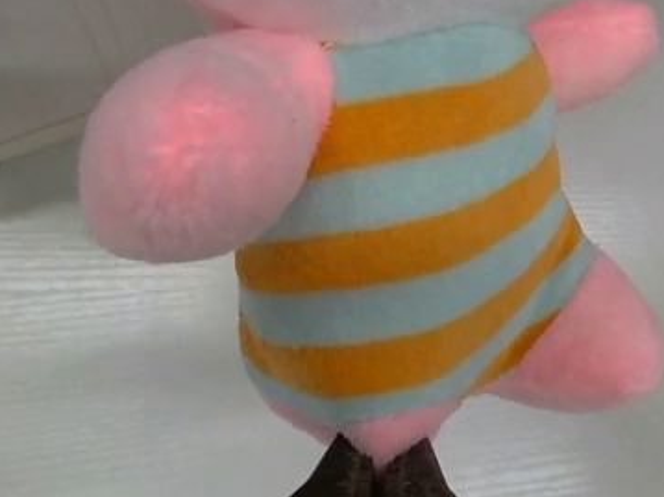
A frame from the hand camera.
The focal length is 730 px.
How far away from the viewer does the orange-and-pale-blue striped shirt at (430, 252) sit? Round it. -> 12 cm
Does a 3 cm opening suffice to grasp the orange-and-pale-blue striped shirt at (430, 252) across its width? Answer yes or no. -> No
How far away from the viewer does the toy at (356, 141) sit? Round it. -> 11 cm
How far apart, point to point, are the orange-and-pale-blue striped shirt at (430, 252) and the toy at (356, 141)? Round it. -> 2 cm
